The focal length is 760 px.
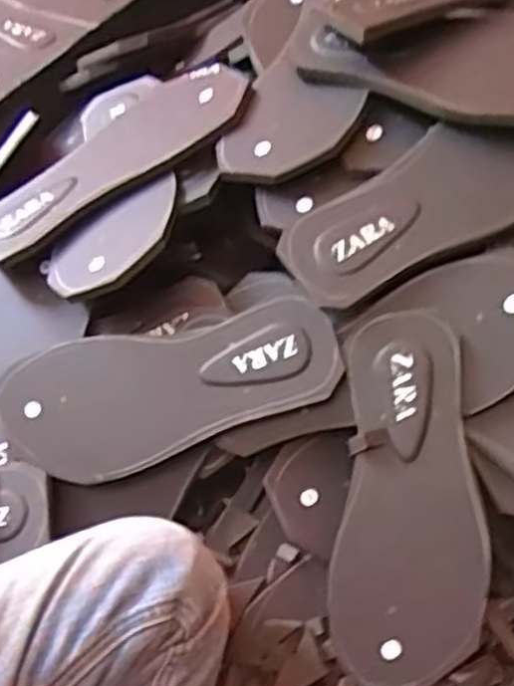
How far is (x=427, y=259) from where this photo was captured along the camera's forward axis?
0.532m

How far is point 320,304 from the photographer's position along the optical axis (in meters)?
0.526

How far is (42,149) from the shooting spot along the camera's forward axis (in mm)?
687

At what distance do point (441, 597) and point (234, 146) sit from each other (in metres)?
0.359

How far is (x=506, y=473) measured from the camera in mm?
511

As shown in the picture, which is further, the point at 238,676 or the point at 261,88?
the point at 261,88

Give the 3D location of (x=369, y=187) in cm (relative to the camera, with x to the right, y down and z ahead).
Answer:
(7.8, -10.7, 54.9)

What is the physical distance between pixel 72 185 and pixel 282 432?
0.266 m

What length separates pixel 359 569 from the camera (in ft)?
1.646

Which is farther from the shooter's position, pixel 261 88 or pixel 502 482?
pixel 261 88

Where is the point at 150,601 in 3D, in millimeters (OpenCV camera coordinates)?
(-60, 147, 419)

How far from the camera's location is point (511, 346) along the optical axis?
0.514 m

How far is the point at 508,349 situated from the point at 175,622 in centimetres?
28.0

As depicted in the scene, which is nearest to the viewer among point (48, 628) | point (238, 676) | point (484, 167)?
point (48, 628)

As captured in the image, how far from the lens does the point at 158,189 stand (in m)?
0.590

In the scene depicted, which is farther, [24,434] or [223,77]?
[223,77]

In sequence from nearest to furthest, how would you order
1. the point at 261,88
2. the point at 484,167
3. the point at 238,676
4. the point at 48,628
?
1. the point at 48,628
2. the point at 238,676
3. the point at 484,167
4. the point at 261,88

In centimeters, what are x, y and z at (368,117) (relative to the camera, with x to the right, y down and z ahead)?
(8.1, -16.3, 57.9)

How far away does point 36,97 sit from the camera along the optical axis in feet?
2.345

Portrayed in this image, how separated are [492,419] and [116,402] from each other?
26.5cm

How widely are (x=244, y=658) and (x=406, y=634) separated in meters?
0.109

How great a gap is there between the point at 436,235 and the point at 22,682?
1.254ft

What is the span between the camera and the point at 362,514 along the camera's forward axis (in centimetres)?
50.8
